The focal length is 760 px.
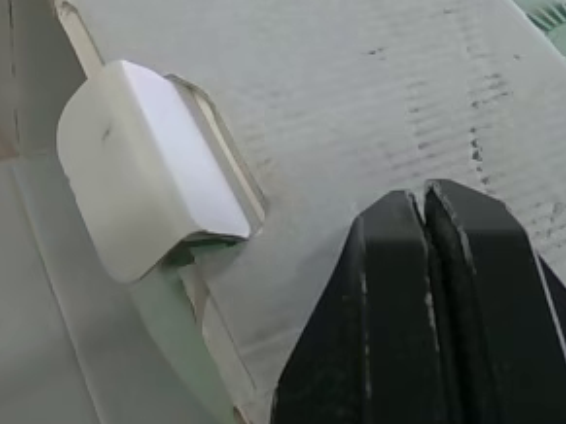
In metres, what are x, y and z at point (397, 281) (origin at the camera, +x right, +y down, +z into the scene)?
(0.011, 0.007, 0.074)

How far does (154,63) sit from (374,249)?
0.06 m

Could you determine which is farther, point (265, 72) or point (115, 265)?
point (265, 72)

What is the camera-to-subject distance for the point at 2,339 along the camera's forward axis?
0.18 meters

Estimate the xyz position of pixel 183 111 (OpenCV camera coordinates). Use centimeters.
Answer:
(-1.5, -1.5, 11.8)

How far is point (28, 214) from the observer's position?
200 mm

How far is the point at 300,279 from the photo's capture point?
10.4cm

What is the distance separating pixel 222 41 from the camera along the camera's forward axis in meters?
0.13

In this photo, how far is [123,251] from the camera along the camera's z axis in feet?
0.35

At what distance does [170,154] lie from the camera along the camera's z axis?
0.359ft

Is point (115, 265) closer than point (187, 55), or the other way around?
point (115, 265)

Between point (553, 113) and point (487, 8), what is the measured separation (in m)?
0.03

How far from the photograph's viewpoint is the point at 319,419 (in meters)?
0.07

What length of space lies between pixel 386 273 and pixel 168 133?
49 mm

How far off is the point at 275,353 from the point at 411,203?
0.085 ft

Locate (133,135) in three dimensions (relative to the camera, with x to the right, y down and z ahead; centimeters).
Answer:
(-2.1, -1.1, 11.1)

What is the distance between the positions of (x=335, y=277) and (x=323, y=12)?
71mm

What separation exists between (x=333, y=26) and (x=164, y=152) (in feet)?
0.15

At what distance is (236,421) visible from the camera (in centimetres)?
9.9

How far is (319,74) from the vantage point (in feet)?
0.43
